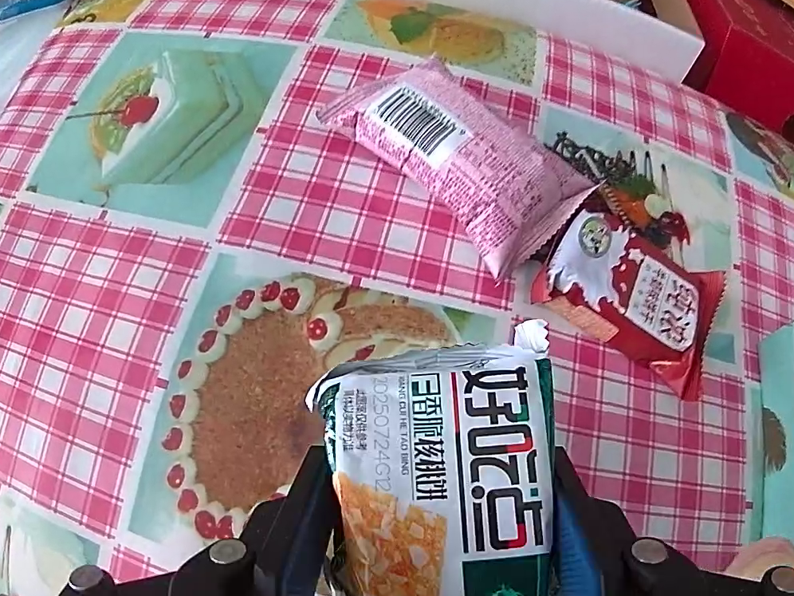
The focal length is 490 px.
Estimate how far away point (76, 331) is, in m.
0.161
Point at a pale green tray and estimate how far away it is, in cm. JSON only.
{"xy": [781, 424], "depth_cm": 17.8}
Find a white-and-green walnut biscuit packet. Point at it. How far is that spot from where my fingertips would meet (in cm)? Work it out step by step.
Where the fingertips would meet: at (431, 462), depth: about 13.1 cm
White-and-green walnut biscuit packet: at (442, 488), depth: about 9.4 cm
Ahead = object depth - fingertip depth = 9.4 - 13.1 = -3.7 cm
Right of the fingertips: about 0.2 cm
Down from the fingertips: about -0.4 cm
Distance = sqrt(ahead^2 + right^2 + down^2) = sqrt((-3.7)^2 + 0.2^2 + (-0.4)^2) = 3.7 cm
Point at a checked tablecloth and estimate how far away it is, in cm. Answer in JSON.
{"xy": [115, 281], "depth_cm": 17.2}
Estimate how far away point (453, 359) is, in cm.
11.0
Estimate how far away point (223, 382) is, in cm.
16.5
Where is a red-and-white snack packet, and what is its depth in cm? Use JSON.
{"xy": [634, 287], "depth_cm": 18.1}
